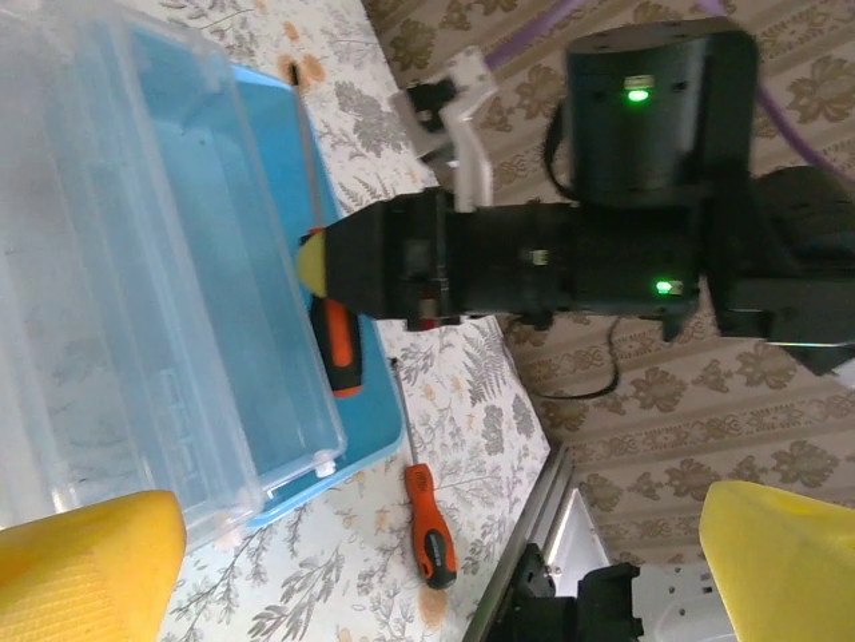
Pointing the TCP at the screwdriver at (432, 535) means moving it in the image down.
Along the tool axis, the screwdriver at (432, 535) sits beyond the tool tip by 241mm.
To line the gripper up with the screwdriver at (432, 535), it needs to move 3mm to the left.
